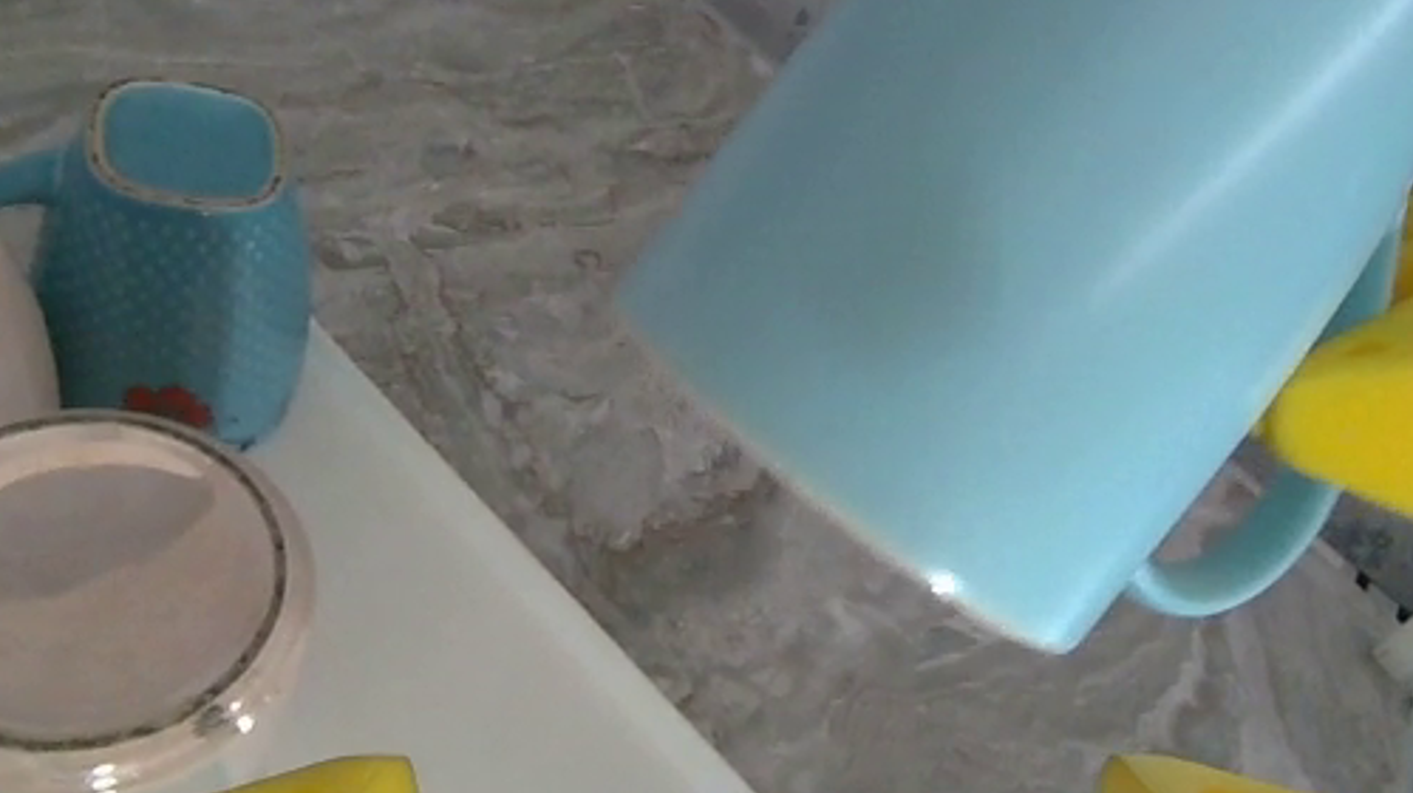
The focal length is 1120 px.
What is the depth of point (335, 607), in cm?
34.9
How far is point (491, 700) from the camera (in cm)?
35.1
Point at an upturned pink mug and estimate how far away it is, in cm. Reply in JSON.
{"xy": [66, 601], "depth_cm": 20.5}
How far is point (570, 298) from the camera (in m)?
0.481
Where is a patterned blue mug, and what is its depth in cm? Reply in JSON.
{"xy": [176, 256], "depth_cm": 29.5}
